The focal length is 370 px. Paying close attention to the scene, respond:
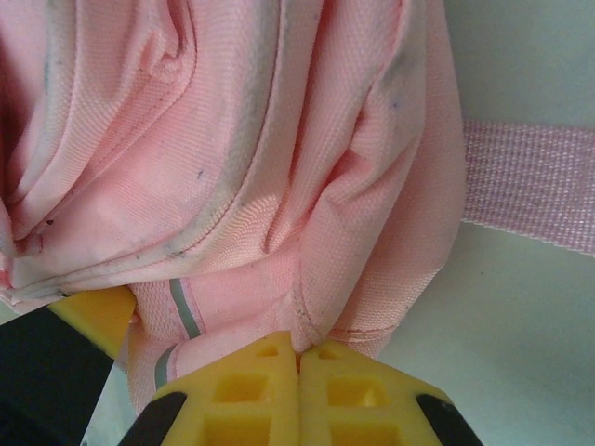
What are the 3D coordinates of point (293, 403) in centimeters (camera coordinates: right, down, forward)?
(0.0, 3.0, 6.1)

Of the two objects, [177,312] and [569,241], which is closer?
[569,241]

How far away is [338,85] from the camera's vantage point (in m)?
0.067

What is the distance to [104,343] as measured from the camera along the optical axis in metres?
0.134

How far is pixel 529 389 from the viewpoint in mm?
86

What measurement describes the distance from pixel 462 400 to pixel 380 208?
6.4 cm

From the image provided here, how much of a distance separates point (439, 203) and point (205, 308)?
7.4 centimetres

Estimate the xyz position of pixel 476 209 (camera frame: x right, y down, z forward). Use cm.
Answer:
(4.4, -0.3, 8.8)

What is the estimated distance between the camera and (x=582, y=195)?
0.075m

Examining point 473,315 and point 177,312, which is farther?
point 177,312

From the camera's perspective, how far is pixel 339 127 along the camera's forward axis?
0.228ft

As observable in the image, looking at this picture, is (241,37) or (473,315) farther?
(473,315)

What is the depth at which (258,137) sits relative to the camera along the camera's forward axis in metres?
0.073

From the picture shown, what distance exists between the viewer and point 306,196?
7.9 cm

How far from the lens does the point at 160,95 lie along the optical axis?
0.280ft

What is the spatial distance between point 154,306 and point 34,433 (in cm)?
6.0

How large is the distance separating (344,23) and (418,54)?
0.014 meters
